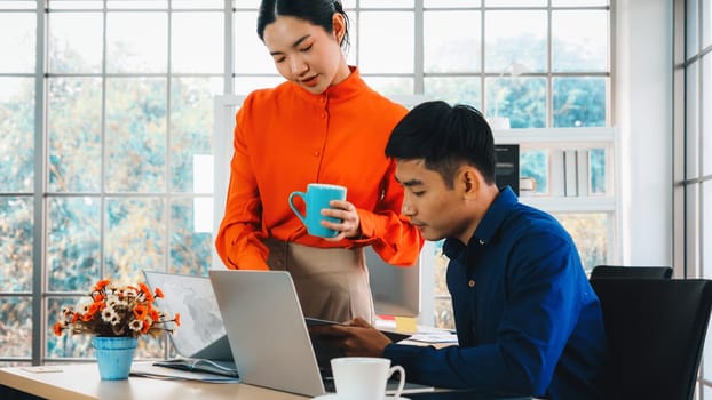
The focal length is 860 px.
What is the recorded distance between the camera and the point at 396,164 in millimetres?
1663

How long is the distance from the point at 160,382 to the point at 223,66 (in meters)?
4.18

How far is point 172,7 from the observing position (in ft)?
18.3

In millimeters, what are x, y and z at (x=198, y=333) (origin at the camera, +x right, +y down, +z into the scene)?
(-300, 254, 1643)

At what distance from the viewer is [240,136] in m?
1.91

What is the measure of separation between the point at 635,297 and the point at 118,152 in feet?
14.7

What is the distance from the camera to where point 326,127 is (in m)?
1.86

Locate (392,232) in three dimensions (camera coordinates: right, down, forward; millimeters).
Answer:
(75, 67, 1781)

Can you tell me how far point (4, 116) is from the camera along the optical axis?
5.62 meters

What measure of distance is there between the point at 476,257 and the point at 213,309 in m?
0.50

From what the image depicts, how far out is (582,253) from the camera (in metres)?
5.04

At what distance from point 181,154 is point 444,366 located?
4.31 meters

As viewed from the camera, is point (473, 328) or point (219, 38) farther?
point (219, 38)

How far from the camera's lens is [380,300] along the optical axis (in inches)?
88.4

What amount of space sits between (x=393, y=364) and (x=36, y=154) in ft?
15.3

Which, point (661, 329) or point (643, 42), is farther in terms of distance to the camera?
point (643, 42)

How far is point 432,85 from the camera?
546 cm

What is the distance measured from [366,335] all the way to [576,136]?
3.74 meters

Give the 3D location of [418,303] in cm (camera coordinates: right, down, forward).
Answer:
(16, 27, 226)

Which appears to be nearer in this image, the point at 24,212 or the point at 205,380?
the point at 205,380

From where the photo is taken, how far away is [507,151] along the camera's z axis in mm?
4941
